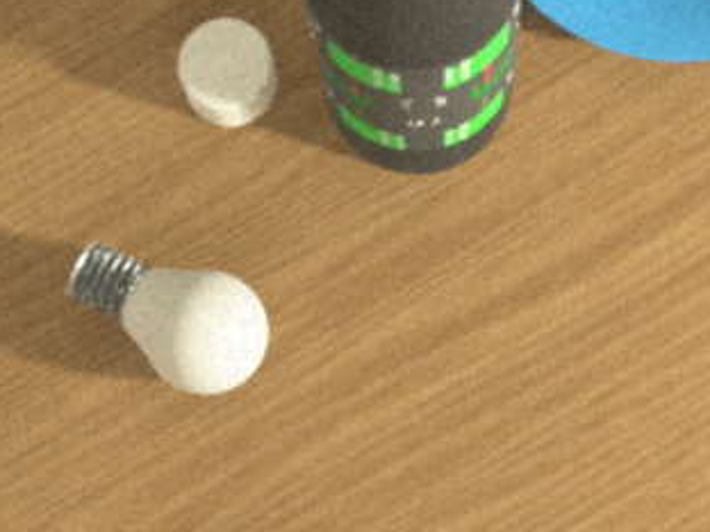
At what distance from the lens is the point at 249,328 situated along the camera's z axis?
2.729 ft

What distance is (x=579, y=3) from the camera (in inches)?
34.54

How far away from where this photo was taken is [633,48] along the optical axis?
0.868m

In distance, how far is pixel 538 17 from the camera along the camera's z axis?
2.927ft

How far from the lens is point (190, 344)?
824 mm

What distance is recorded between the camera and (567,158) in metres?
0.880

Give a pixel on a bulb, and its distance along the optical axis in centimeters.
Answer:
(176,317), 82.6 centimeters
